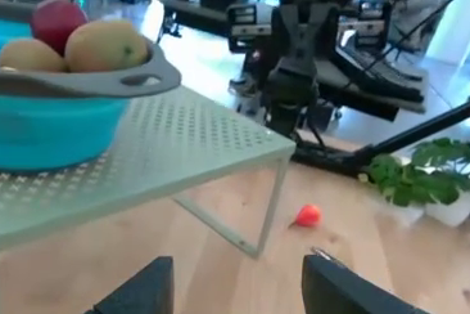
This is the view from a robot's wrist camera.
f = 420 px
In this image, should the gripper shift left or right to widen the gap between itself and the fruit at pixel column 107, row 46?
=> right
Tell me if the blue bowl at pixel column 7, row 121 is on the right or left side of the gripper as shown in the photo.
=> left
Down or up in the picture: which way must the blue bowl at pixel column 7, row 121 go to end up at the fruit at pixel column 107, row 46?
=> up
